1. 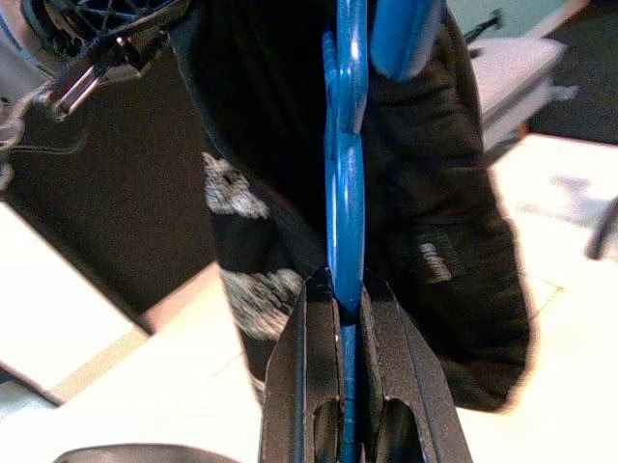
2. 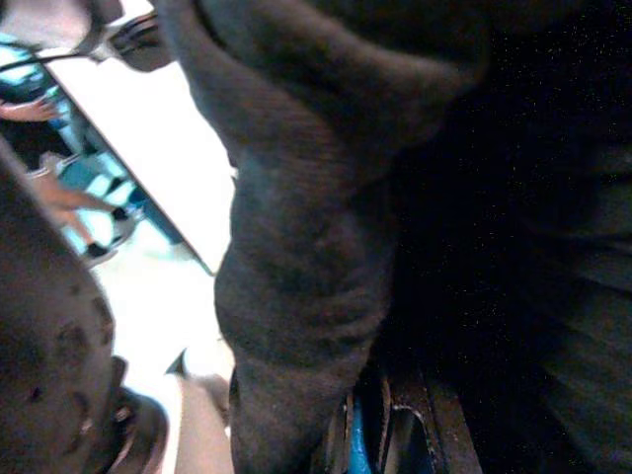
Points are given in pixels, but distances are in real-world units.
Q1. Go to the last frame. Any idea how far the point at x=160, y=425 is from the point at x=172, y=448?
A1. about 18 mm

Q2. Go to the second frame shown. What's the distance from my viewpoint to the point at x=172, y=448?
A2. about 256 mm

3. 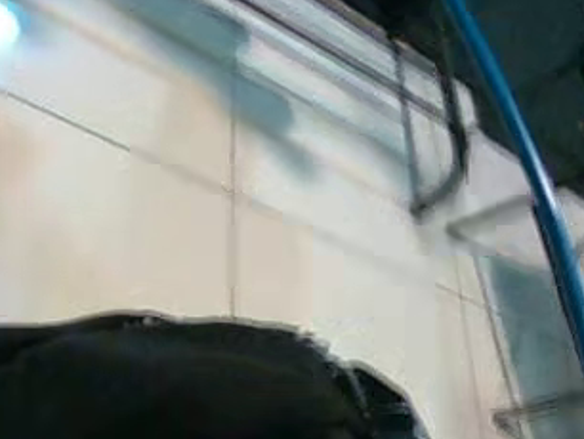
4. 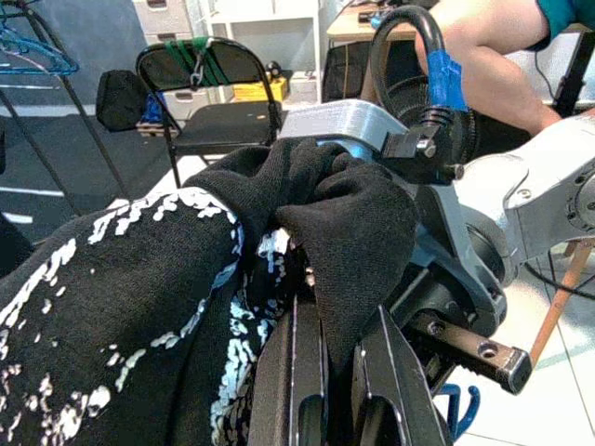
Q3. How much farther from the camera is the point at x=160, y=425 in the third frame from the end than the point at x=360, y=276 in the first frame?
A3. 176 mm

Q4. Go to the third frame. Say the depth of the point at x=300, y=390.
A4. about 85 mm

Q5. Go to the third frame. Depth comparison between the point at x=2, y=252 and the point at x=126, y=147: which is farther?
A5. the point at x=126, y=147

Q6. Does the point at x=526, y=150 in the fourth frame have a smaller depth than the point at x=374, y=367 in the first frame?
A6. no

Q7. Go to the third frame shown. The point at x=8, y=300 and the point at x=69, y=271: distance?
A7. about 88 mm

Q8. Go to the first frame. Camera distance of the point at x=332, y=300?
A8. about 85 mm

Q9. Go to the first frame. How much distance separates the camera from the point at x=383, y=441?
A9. about 69 mm

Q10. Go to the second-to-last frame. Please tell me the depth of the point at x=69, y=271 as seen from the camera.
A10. about 912 mm

